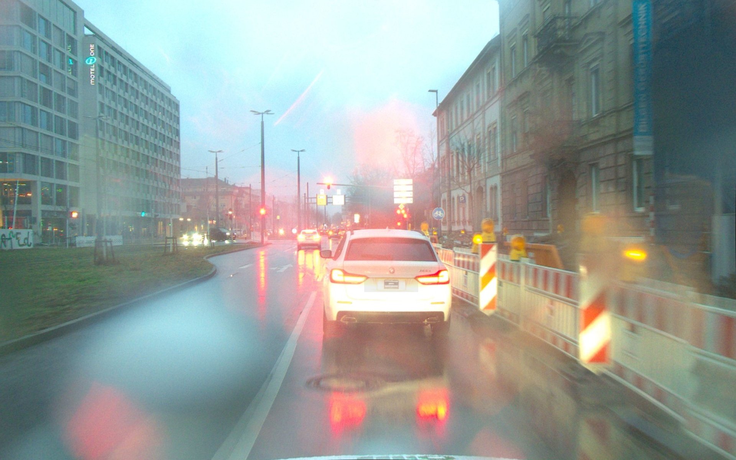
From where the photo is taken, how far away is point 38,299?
525 inches

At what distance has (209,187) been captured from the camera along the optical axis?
47.1 meters

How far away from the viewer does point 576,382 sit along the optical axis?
5876 millimetres

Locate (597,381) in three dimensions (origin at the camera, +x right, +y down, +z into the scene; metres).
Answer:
(2.10, 1.39, 5.82)

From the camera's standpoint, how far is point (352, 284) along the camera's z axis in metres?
7.76

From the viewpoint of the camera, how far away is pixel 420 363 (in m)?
7.70

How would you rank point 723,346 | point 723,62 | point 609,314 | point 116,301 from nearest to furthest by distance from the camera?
point 723,346 → point 609,314 → point 723,62 → point 116,301

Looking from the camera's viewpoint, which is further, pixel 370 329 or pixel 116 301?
pixel 116 301

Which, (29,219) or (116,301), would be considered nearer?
(116,301)

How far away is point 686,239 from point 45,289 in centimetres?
1518

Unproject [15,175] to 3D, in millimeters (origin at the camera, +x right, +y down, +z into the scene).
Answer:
(-45719, -6211, 78969)

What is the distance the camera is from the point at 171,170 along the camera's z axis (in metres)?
36.8

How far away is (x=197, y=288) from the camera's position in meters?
15.4

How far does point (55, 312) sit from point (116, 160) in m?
18.0

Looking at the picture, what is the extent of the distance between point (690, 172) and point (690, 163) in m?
0.21

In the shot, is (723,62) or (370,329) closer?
(370,329)

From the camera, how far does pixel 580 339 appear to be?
5.95 metres

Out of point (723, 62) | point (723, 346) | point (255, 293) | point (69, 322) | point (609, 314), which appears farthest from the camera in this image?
point (723, 62)

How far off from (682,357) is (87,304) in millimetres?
10721

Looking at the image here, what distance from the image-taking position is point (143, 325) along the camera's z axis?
1000 cm

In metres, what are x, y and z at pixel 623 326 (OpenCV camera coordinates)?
(2.37, 0.91, 5.89)

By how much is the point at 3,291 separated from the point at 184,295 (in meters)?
5.78

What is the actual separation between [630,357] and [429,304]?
263cm
